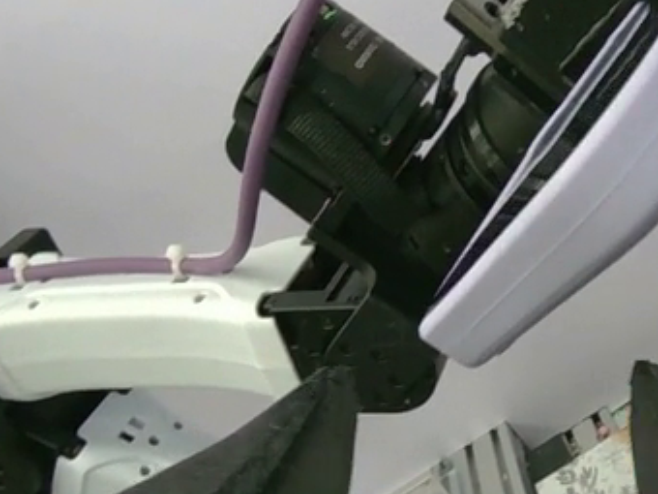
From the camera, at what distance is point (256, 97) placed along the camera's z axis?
29.9cm

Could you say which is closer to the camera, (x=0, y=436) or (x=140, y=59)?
(x=0, y=436)

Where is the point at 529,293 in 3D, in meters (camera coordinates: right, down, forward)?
(0.026, 0.006, 0.105)

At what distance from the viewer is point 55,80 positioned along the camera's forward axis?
0.71m

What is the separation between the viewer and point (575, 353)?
0.77 m

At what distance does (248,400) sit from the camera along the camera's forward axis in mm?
790

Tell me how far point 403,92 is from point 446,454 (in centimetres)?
59.5

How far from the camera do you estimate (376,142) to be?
0.29m

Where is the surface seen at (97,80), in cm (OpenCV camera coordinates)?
(-17.6, -13.0, 71.2)

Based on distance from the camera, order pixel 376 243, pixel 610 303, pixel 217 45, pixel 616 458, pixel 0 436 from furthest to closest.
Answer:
pixel 610 303 > pixel 217 45 > pixel 616 458 > pixel 0 436 > pixel 376 243

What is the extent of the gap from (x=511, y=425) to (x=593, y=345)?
11.4 cm

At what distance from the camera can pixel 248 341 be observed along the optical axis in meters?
0.36

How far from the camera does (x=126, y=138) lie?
727mm

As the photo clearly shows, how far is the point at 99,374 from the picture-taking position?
418 mm

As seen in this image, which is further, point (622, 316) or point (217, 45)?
point (622, 316)

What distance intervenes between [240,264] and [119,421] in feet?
0.50

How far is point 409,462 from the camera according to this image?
824 mm

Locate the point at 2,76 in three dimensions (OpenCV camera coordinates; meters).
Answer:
(-0.247, -0.132, 0.717)

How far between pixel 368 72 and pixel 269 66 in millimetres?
34

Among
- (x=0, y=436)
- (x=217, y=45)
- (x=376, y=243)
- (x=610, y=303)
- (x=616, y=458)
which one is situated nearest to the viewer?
(x=376, y=243)

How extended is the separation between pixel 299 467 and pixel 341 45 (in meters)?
0.20

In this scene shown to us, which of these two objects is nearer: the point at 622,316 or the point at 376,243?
the point at 376,243

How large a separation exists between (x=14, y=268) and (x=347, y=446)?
1.090ft
